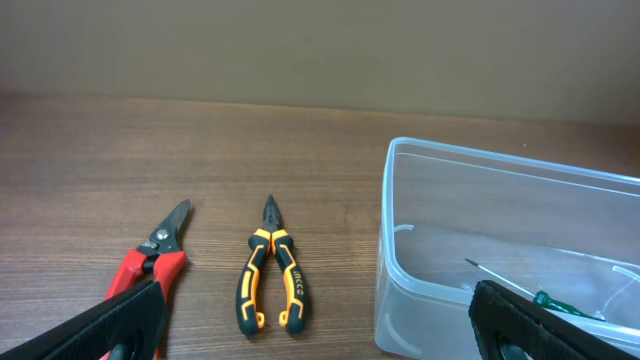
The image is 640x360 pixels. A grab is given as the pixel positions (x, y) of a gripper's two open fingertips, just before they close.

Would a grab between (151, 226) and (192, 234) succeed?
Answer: Yes

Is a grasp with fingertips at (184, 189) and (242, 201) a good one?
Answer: No

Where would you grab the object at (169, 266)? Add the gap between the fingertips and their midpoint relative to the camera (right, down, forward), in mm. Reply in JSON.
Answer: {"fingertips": [[100, 272], [199, 236]], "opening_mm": 85, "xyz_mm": [-155, 67, 297]}

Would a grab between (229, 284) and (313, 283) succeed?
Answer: Yes

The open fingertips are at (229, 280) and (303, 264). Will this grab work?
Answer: Yes

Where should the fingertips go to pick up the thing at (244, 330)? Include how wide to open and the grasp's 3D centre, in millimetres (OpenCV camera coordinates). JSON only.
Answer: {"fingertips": [[236, 254], [304, 252]], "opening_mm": 63, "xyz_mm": [-48, 69, 310]}

